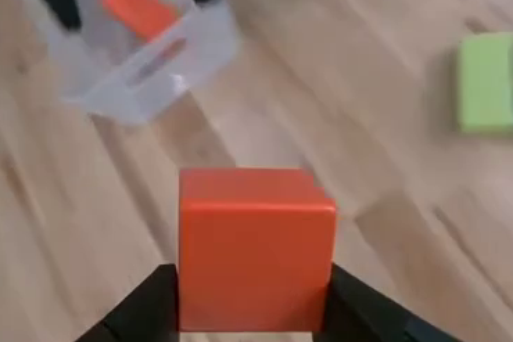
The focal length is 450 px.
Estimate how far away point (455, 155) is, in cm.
28.9
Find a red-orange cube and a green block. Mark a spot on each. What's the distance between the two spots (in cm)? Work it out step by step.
Red-orange cube: at (257, 212), depth ≈ 8.4 cm
Green block: at (488, 50), depth ≈ 27.8 cm
Gap across the image ≈ 19.6 cm
Depth gap = 27.8 − 8.4 = 19.4 cm
Distance = √(gap across the image² + depth gap²) = √(19.6² + 19.4²) = 27.6 cm
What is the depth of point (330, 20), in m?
0.335
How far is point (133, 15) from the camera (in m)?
0.358
